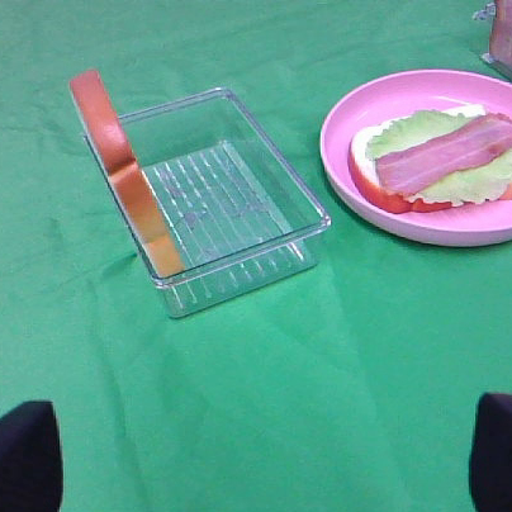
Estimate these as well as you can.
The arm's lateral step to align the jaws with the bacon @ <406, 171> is 12 cm to the right.
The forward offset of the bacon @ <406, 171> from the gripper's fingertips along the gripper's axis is 39 cm.
